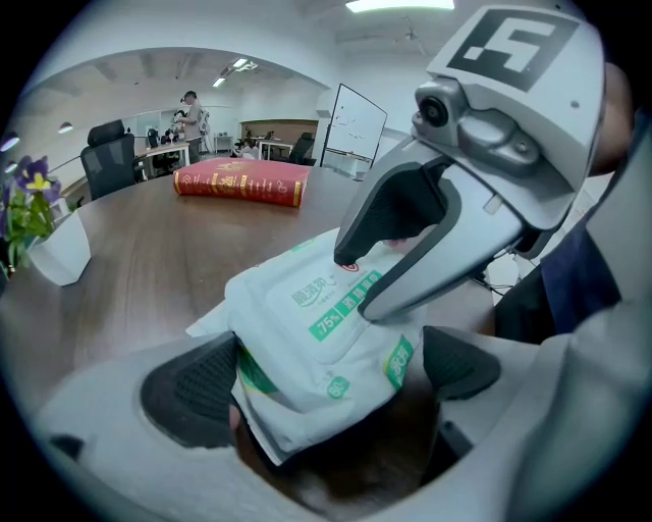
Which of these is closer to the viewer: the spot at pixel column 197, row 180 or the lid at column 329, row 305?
Should be the lid at column 329, row 305.
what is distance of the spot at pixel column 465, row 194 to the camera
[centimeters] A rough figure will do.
The spot at pixel column 465, row 194 sits about 7 cm away.
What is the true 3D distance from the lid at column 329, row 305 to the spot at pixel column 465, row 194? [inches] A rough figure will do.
Somewhere around 4 in.
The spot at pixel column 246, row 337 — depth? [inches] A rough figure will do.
Estimated at 3 in.
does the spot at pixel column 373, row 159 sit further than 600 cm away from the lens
no
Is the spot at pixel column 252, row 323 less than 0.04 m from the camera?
no
